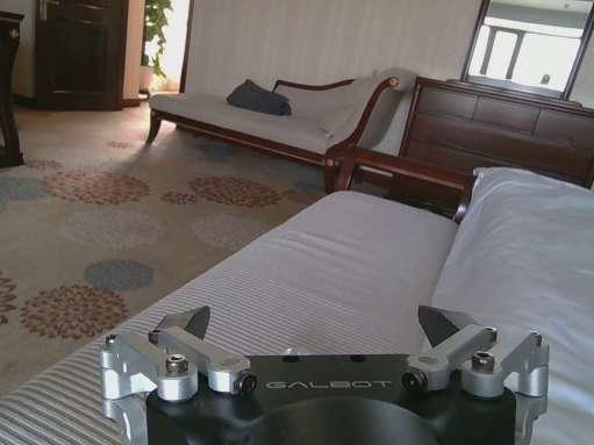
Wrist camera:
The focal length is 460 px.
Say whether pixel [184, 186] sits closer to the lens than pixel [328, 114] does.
yes
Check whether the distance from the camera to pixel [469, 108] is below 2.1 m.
no
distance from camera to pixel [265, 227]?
about 2.29 m
